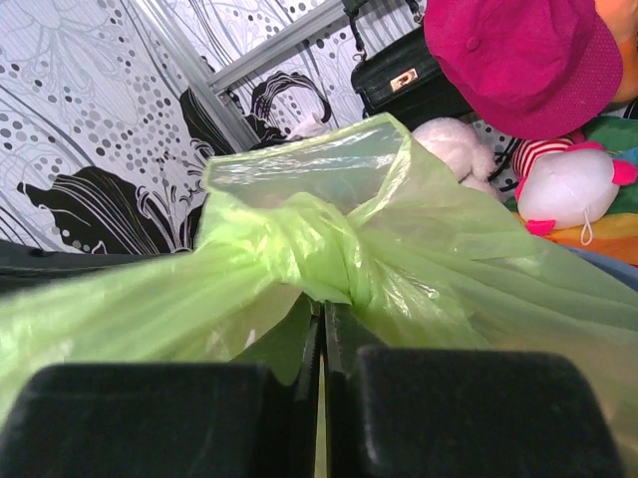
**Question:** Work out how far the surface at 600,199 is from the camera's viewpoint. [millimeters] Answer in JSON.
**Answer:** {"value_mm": 479}

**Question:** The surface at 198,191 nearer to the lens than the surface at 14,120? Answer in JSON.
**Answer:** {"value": false}

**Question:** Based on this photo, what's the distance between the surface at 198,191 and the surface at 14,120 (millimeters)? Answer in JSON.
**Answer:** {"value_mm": 326}

